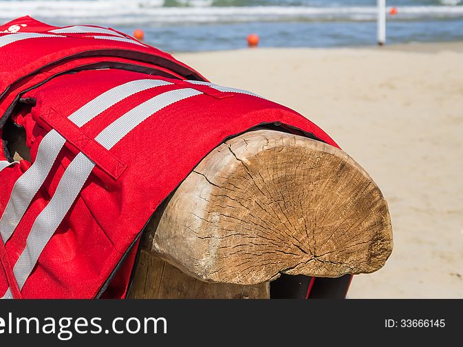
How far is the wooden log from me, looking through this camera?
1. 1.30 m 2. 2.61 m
1.
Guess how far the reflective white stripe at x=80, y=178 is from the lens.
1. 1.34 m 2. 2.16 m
1.
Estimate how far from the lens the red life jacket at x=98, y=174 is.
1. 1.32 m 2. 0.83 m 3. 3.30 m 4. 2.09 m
1.
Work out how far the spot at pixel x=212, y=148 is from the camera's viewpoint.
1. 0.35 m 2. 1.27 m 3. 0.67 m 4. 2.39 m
2.
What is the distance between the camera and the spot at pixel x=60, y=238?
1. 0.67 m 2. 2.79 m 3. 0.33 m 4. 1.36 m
4.
